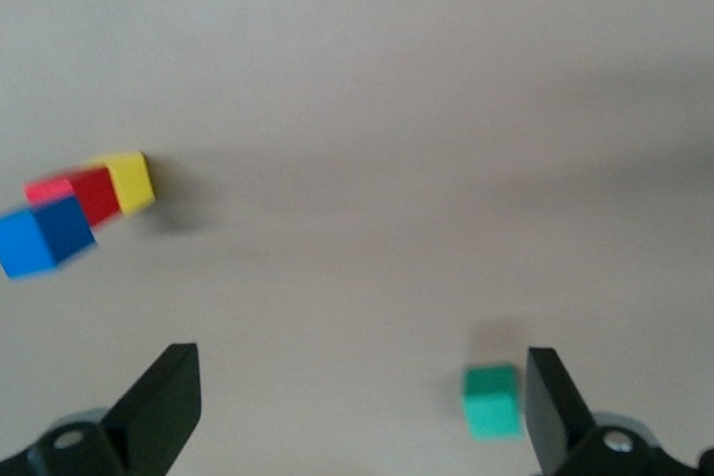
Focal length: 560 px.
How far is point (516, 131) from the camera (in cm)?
49.8
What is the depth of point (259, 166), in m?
0.55
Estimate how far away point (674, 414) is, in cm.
55.5
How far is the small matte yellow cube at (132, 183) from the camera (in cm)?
54.2
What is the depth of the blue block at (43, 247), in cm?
43.3
